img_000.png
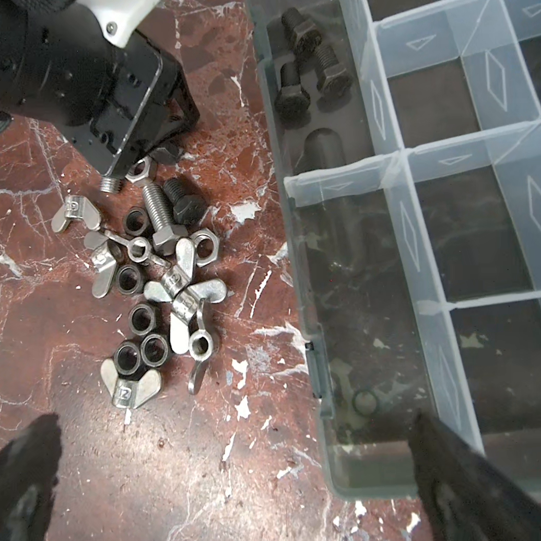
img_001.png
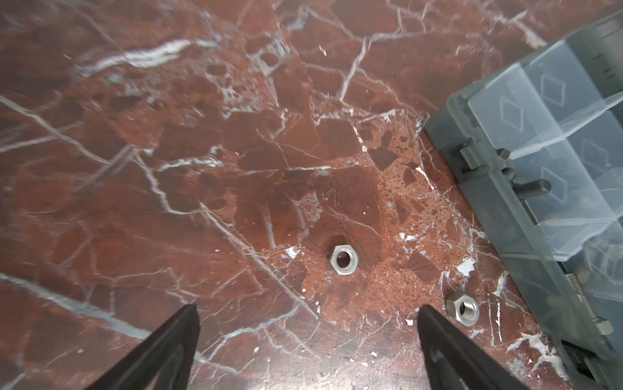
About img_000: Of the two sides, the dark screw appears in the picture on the left.
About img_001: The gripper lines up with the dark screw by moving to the right.
